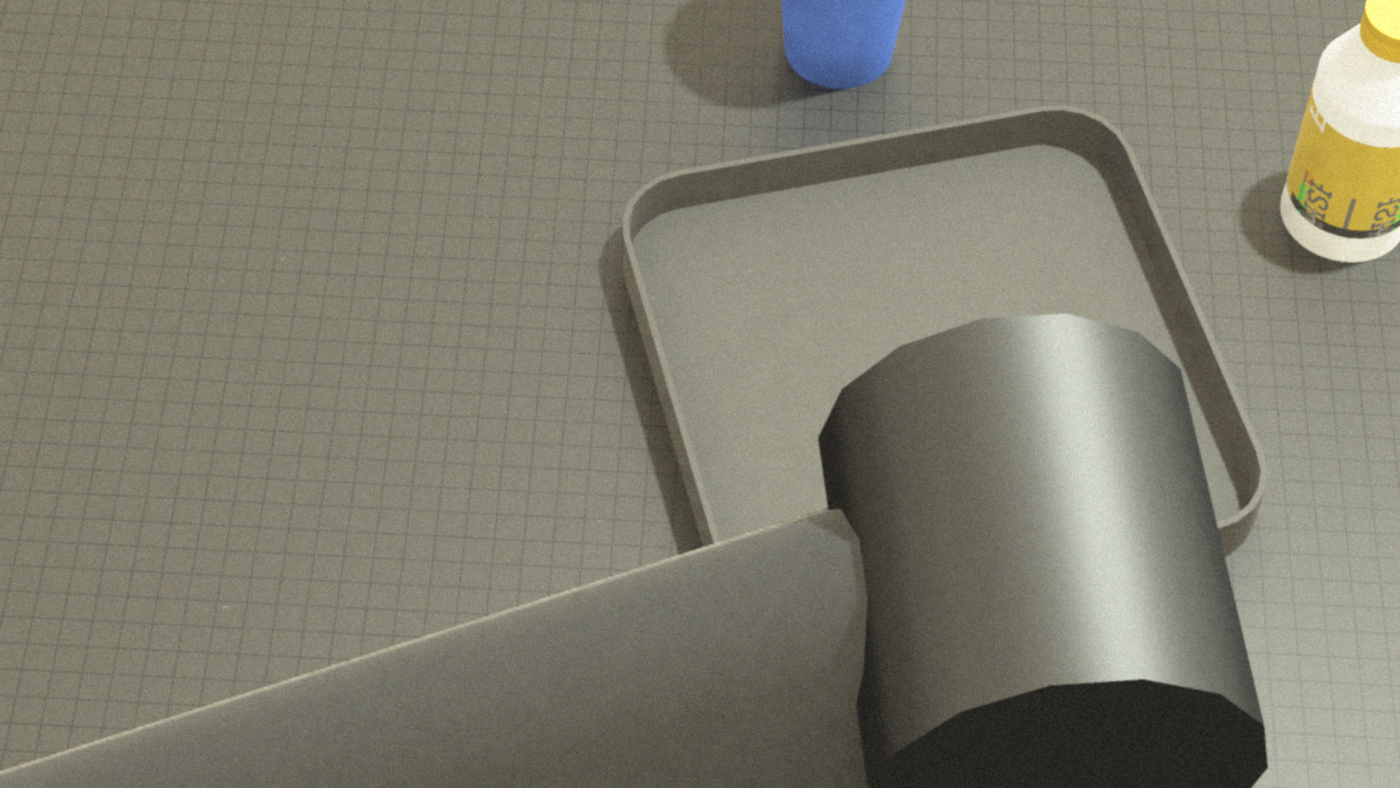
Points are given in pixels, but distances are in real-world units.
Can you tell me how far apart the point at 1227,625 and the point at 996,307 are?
2.533 ft

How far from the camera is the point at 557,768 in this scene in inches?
17.48

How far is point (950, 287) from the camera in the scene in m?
1.19

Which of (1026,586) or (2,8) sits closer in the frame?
(1026,586)

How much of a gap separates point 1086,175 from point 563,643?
81.2 cm

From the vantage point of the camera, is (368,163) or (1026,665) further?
(368,163)

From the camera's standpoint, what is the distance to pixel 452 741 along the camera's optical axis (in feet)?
1.48

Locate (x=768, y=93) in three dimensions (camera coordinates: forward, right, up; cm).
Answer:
(125.7, 2.9, 12.9)

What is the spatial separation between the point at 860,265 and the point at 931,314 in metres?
0.04

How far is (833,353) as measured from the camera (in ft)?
3.85

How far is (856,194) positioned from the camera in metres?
1.22

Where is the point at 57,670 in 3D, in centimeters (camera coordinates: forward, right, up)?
(108.4, -23.8, -10.2)

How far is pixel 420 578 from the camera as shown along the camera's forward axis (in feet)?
3.64

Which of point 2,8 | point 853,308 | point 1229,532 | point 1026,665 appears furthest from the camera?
point 2,8

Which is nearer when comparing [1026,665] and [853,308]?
[1026,665]

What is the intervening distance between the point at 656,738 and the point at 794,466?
2.307 feet

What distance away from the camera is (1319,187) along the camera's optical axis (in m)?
1.18

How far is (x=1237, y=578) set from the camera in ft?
3.67

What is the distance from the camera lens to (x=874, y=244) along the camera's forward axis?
3.955 feet

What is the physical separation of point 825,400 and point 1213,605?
741 millimetres

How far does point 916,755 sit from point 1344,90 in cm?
78.2

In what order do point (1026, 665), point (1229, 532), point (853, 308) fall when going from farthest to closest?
1. point (853, 308)
2. point (1229, 532)
3. point (1026, 665)

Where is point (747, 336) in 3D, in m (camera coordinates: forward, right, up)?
(1.177, 0.019, 0.023)
